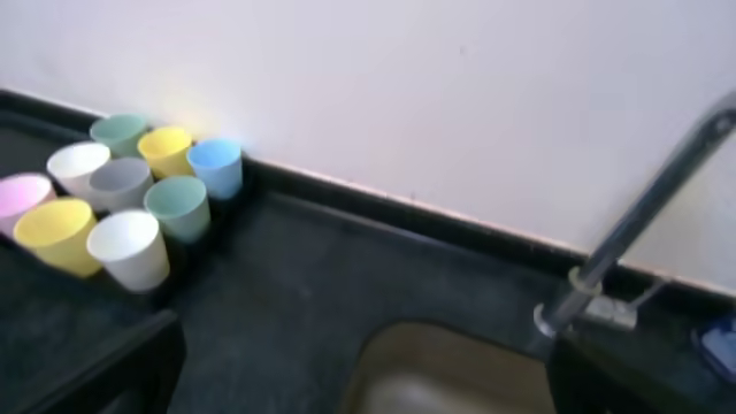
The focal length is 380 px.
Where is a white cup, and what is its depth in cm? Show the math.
Position in the image: (127, 245)
Endpoints: (105, 219), (165, 278)
Apparent span = sqrt((165 - 105)^2 + (278 - 219)^2) = 84 px
Physical span ≈ 10.0 cm
Depth = focal length * physical span / apparent span = 380 * 10.0 / 84 = 45.2 cm
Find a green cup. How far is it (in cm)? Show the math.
Position in the image: (116, 131)
Endpoints: (91, 135), (142, 135)
Apparent span = 142 - 91 = 51 px
Physical span ≈ 8.1 cm
Depth = focal length * physical span / apparent span = 380 * 8.1 / 51 = 60.4 cm
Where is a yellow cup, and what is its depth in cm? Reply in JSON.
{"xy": [52, 229], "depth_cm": 47.4}
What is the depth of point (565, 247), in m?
0.537
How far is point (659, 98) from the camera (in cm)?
38.4
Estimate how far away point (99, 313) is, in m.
0.469
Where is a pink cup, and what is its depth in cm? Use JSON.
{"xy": [27, 189], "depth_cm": 50.0}
